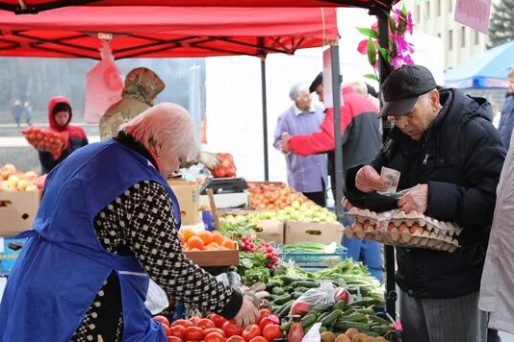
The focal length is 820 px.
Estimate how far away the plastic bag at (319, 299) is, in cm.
427.3
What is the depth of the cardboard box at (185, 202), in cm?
620.7
